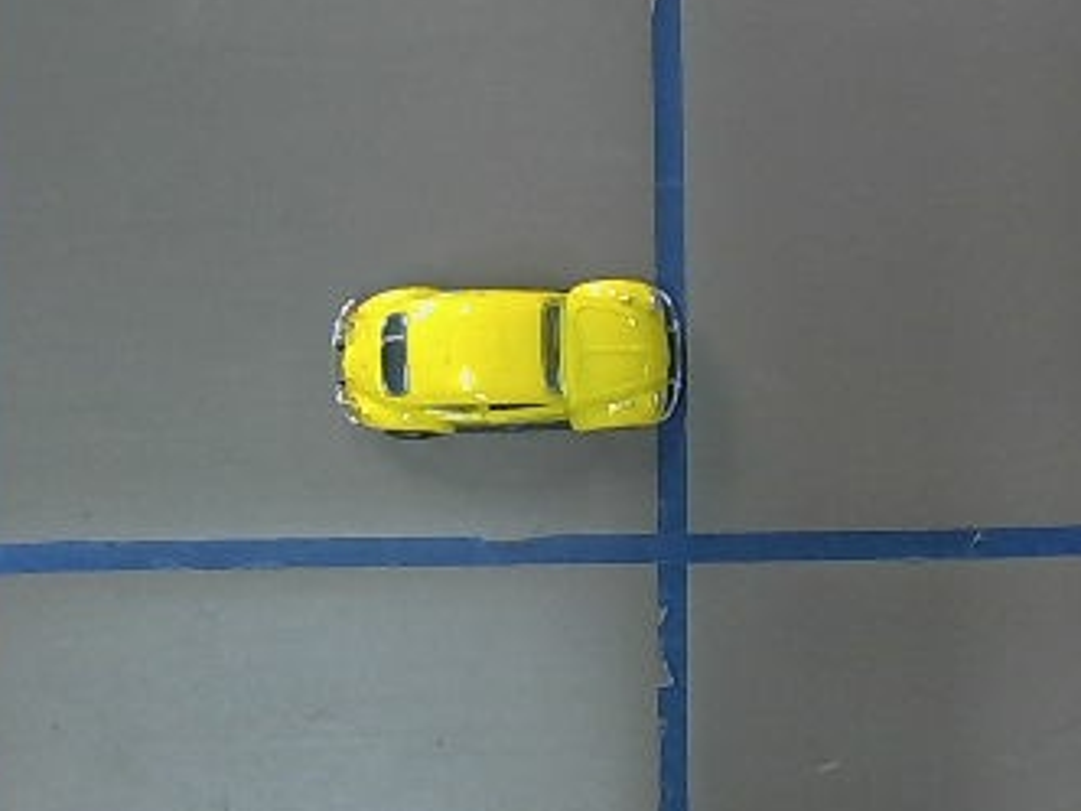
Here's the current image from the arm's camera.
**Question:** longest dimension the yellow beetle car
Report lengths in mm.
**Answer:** 112

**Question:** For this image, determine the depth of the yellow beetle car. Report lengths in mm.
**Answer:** 467

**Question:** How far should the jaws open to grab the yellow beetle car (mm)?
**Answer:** 44

